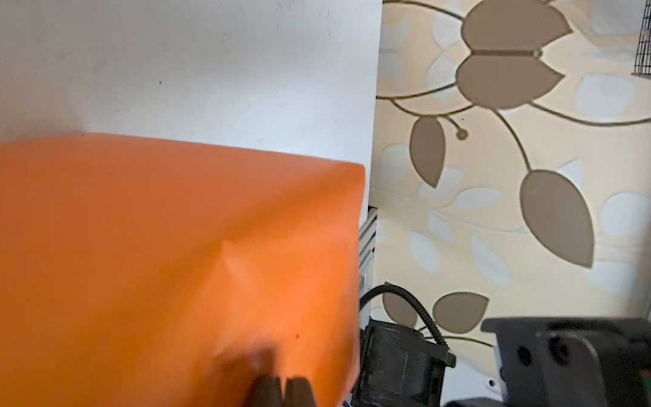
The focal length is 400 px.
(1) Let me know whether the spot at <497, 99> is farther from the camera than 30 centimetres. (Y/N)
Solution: Y
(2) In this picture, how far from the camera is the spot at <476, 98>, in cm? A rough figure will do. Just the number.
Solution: 62
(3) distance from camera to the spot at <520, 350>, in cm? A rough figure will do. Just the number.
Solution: 16
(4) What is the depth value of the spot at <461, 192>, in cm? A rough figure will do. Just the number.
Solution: 68
